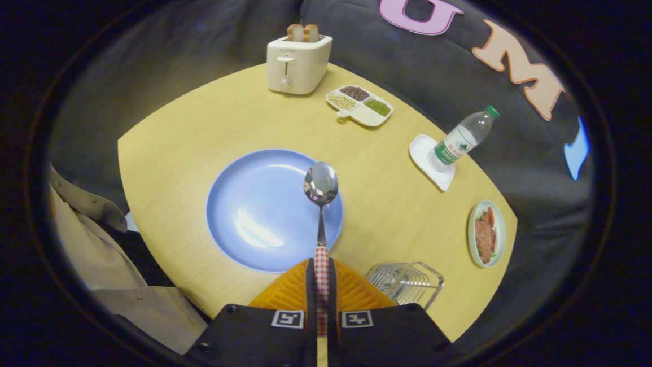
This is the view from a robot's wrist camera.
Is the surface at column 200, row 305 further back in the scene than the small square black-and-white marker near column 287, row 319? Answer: yes
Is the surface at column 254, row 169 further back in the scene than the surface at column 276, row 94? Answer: no
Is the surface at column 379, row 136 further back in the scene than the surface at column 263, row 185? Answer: yes
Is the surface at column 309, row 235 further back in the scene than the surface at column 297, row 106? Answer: no
